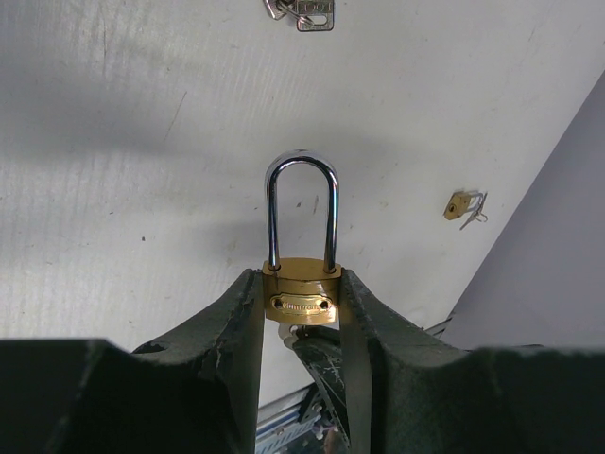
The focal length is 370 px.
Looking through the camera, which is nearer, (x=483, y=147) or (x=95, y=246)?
(x=95, y=246)

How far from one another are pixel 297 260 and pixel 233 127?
83 millimetres

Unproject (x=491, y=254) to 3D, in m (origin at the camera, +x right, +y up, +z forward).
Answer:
(0.341, -0.044, 0.669)

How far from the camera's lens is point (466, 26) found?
0.870 feet

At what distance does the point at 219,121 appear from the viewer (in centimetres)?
18.0

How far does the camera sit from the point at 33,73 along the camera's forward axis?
12.5 centimetres

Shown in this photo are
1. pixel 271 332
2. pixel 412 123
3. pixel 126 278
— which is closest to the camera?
pixel 271 332

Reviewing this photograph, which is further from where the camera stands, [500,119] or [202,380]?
[500,119]

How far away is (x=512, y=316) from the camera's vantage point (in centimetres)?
65.6

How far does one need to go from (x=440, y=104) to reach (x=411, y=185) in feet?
0.24

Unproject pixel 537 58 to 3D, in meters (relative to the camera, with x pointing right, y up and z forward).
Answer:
(0.235, 0.173, 0.367)

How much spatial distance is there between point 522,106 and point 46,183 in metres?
0.45

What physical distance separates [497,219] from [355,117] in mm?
426

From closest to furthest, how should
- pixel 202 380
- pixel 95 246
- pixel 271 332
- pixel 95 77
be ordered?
1. pixel 202 380
2. pixel 271 332
3. pixel 95 77
4. pixel 95 246

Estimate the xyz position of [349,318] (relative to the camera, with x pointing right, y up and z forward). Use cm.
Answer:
(1.1, -2.2, 9.1)

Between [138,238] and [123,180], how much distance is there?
0.111 feet

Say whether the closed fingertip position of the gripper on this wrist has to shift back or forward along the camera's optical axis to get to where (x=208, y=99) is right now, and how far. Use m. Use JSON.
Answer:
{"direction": "forward", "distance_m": 0.021}

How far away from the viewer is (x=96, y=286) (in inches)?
7.26

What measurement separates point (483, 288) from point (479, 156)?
1.213 ft

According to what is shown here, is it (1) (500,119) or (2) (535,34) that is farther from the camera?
(1) (500,119)

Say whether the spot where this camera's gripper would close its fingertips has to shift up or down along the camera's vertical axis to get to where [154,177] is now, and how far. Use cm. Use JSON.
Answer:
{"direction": "up", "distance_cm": 4.3}

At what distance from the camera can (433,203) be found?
1.273 ft

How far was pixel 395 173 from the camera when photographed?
0.31 meters

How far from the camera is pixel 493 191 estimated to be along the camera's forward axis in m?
0.49

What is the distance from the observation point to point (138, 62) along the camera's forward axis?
0.14 meters

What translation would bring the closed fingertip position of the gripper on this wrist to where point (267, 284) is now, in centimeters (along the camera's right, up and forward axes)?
(-1.1, 0.1, -2.8)

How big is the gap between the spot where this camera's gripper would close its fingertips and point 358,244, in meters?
0.19
